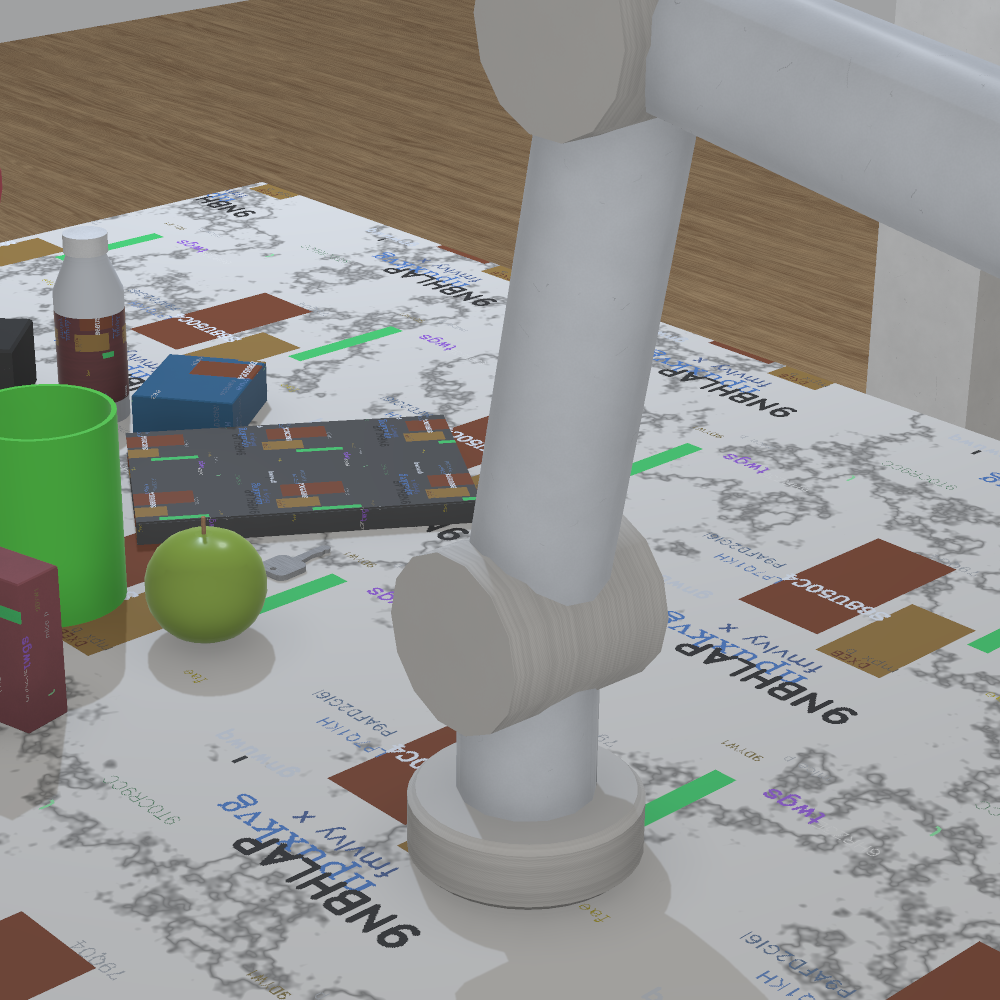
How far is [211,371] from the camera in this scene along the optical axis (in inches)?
65.24

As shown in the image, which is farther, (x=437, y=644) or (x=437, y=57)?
(x=437, y=57)

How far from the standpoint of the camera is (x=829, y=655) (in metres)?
1.346

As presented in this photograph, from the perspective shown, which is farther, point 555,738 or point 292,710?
point 292,710

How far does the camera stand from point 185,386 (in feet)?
5.350

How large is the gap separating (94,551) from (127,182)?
4.120m

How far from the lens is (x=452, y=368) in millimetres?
1753

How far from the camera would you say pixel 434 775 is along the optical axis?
1152 mm

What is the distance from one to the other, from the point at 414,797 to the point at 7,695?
24.9 cm

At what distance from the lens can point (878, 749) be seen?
4.100 ft

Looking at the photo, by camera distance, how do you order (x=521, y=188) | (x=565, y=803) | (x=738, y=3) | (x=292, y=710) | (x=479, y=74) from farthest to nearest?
(x=479, y=74) > (x=521, y=188) > (x=292, y=710) > (x=565, y=803) > (x=738, y=3)

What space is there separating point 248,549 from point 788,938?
1.323 feet

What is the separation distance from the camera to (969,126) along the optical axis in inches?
31.64

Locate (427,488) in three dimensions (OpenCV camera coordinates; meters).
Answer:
(-0.046, -0.007, 1.516)

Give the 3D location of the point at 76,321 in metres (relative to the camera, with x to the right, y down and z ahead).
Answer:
(-0.283, -0.119, 1.612)

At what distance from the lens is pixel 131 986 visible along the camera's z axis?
3.451 ft

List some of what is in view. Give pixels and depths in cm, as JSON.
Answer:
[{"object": "key", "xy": [291, 564], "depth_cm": 143.7}, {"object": "book", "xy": [299, 478], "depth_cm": 152.8}]

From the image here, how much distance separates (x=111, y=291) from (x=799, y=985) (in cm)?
76.6
